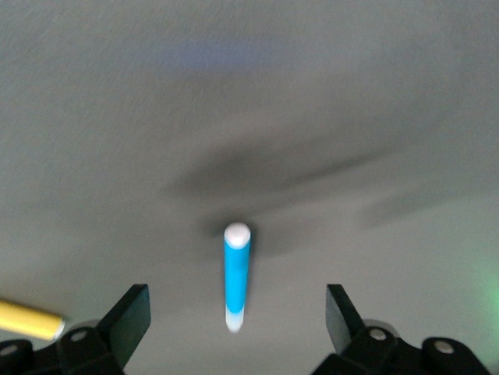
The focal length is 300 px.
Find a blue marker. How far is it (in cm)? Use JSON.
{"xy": [238, 234], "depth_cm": 17.6}
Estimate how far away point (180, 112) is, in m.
0.129
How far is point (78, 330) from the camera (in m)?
0.111
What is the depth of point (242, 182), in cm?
15.9
